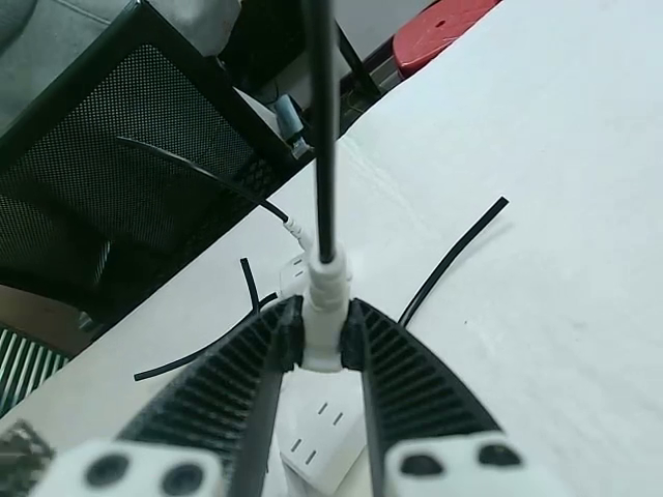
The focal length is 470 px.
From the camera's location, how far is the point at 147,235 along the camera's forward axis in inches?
29.38

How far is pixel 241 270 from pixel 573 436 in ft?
0.952

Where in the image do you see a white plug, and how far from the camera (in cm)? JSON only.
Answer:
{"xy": [324, 279], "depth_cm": 12.1}

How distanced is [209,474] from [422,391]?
0.149 ft

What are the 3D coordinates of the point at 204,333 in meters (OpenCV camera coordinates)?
(-0.113, 0.071, 0.388)

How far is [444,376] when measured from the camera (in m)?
0.102

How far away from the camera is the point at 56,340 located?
1.474m

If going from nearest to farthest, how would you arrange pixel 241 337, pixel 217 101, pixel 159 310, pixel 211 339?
pixel 241 337 < pixel 211 339 < pixel 159 310 < pixel 217 101

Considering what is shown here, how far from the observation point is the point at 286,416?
0.283 metres

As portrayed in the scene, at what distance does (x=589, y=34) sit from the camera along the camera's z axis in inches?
13.54

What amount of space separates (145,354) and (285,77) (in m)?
1.575

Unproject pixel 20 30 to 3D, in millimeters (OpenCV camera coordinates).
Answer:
(-414, -282, 598)

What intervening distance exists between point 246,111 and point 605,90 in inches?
20.37

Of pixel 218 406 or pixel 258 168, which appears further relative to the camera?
pixel 258 168

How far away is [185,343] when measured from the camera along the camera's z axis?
39.5 centimetres

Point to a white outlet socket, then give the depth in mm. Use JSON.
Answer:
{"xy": [316, 439], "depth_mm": 238}

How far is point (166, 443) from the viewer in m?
0.083

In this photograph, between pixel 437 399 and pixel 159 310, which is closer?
pixel 437 399

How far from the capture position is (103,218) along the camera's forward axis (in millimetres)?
694
